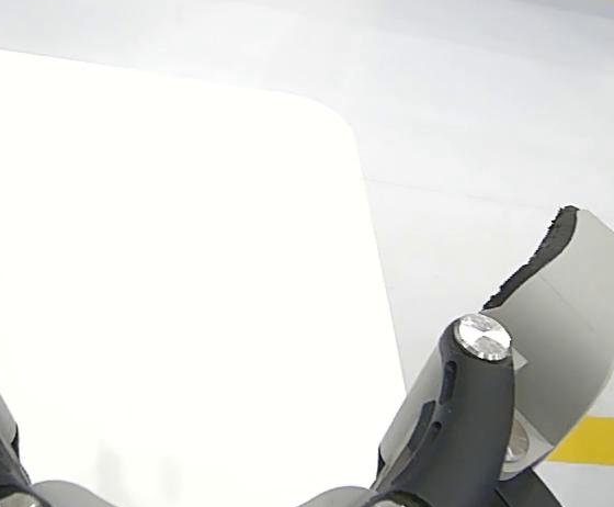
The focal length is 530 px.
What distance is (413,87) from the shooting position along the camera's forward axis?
1817 mm

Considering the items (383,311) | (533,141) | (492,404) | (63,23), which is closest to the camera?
(492,404)

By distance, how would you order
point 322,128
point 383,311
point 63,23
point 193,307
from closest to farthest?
point 193,307, point 383,311, point 322,128, point 63,23

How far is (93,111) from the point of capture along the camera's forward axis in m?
0.386

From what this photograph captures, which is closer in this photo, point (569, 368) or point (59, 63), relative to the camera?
point (569, 368)

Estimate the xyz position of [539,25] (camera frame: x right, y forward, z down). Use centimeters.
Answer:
(106.3, 242.3, -103.3)

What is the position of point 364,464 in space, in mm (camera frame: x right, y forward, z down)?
(26, 287, 107)

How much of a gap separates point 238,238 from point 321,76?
147.5 cm

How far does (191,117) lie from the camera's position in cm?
40.9

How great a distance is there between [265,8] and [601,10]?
6.347ft

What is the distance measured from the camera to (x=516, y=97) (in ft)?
6.432

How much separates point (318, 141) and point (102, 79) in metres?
0.188

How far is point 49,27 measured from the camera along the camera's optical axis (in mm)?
1457

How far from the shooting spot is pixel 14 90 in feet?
1.237

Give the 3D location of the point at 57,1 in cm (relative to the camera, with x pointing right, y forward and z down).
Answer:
(-82.9, 154.8, -81.7)

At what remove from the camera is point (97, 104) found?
0.392 metres

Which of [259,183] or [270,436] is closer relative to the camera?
[270,436]

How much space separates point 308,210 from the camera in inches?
14.94

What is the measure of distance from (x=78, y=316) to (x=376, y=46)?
184.6cm

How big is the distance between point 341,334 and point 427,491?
255mm

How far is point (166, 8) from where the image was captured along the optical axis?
1.691m

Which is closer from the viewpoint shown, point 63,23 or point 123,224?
point 123,224

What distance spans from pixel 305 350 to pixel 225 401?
0.055 m
